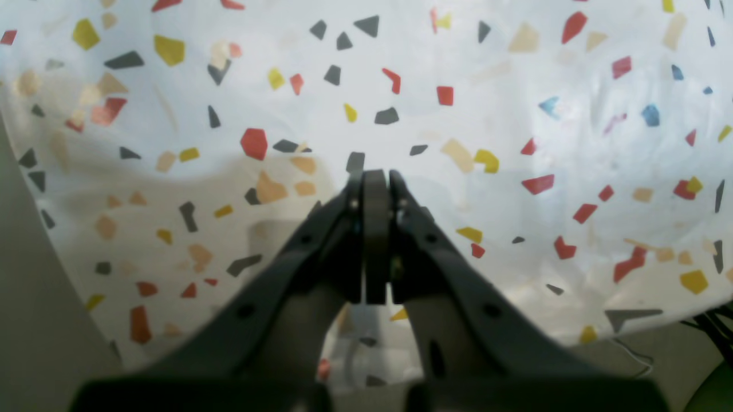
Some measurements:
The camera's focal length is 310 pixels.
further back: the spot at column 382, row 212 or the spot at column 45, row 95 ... the spot at column 45, row 95
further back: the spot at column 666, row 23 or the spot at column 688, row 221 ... the spot at column 688, row 221
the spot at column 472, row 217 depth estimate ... 6 inches
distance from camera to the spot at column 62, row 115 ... 5 inches
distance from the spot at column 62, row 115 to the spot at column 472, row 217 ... 8 inches
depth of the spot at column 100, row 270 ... 6 inches
